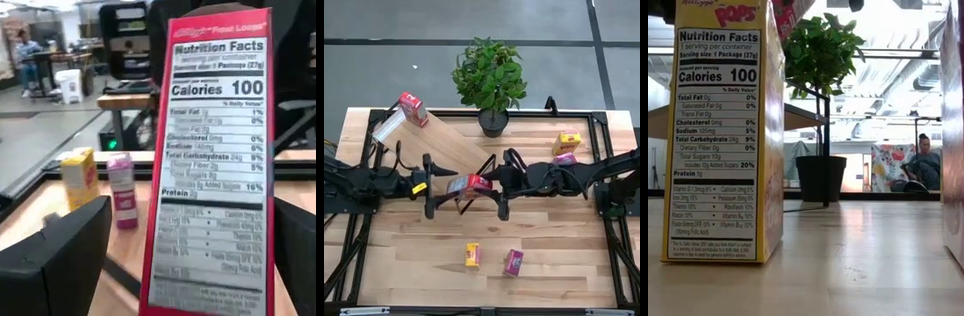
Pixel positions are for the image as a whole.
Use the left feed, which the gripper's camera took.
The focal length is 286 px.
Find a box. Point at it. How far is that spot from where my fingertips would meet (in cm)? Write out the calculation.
Where the fingertips would meet: pixel (190, 210), depth ≈ 11.0 cm
Box: pixel (213, 167), depth ≈ 9.8 cm
Forward = object depth − fingertip depth = 9.8 − 11.0 = -1.2 cm
Right of the fingertips ≈ 0.7 cm
Down from the fingertips ≈ -1.7 cm
Total distance = √(forward² + right² + down²) = √((-1.2)² + 0.7² + (-1.7)²) = 2.2 cm
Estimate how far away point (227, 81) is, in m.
0.103
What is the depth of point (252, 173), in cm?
9.4
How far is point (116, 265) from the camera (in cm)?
43.7
